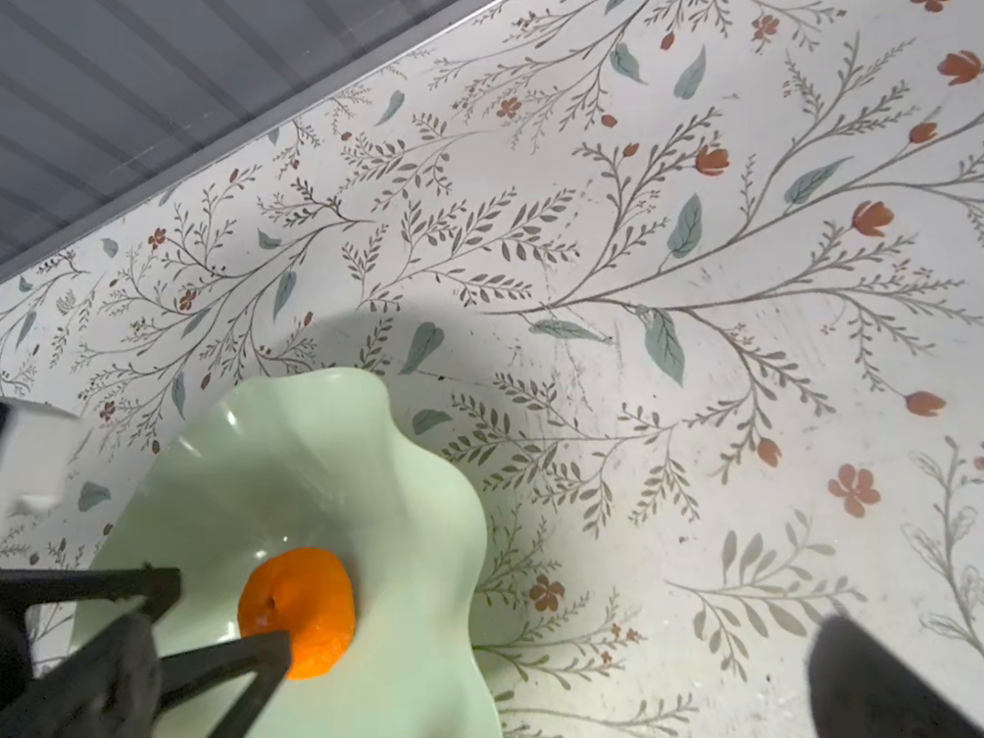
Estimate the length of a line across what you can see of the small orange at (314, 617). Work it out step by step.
Real span ≈ 5.3 cm
Edges: (259, 567), (347, 648)
Span in pixels = √((347 − 259)² + (648 − 567)²) = 120 px
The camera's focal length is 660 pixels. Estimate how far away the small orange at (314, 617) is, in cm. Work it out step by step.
Distance from the camera = focal length × real span / span in pixels = 660 × 5.3 / 120 = 29.1 cm
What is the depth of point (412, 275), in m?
0.381
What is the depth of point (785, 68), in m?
0.322
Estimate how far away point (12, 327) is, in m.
0.559
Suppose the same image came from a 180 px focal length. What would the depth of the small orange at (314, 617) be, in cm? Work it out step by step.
Distance from the camera = focal length × real span / span in pixels = 180 × 5.3 / 120 = 8.0 cm
